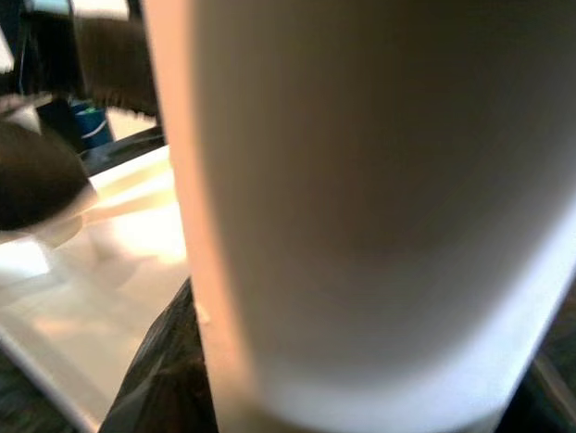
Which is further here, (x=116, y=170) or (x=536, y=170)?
(x=116, y=170)

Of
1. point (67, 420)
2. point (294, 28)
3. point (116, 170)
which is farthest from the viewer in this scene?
point (116, 170)

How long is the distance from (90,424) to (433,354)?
164mm

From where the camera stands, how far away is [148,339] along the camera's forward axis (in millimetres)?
69

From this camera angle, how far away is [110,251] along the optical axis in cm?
27.6

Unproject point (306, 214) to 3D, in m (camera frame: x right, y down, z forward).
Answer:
(0.002, 0.000, 0.051)

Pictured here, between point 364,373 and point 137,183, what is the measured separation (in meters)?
0.33

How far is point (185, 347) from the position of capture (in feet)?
0.20

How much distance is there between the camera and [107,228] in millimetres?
296

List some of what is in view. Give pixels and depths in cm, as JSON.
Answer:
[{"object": "leg", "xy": [364, 199], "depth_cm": 5.0}]

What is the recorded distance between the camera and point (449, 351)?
60 mm

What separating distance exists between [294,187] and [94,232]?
28.5cm

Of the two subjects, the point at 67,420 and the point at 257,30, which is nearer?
the point at 257,30

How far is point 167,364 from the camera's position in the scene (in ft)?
0.20

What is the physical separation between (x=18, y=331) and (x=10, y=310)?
0.02m

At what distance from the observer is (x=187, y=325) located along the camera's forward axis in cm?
6.5

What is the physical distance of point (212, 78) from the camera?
0.153ft

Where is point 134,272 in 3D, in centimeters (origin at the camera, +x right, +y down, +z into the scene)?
(-10.6, 3.8, 25.9)
